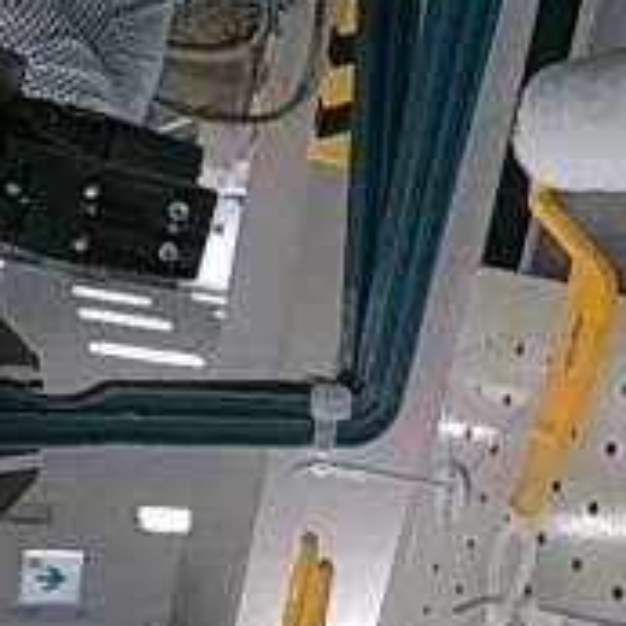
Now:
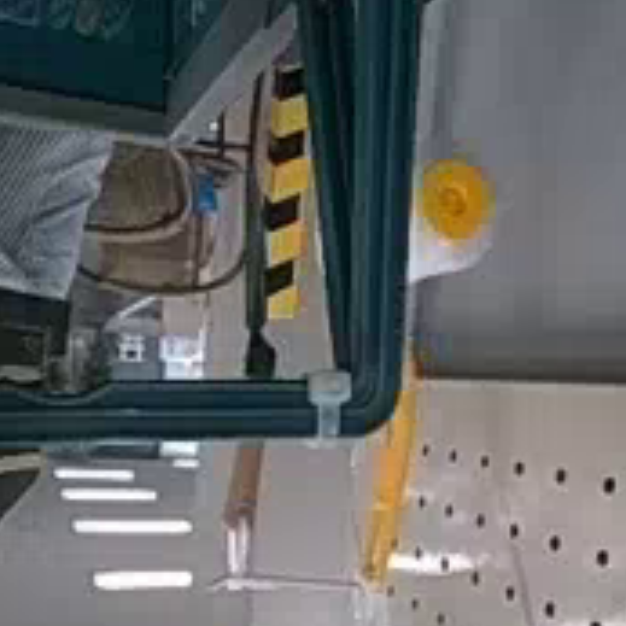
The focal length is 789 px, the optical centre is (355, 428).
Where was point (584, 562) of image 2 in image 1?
out of view
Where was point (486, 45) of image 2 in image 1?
out of view
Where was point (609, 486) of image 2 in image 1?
out of view
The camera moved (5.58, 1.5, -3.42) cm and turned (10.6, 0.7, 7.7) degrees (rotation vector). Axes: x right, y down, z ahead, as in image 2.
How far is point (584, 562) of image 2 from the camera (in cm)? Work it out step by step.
Match in image 1: out of view, so can't triangulate
Depth by eye ≈ 32.1 cm
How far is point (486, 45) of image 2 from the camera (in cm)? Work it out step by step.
Match in image 1: out of view, so can't triangulate
Depth by eye ≈ 46.4 cm
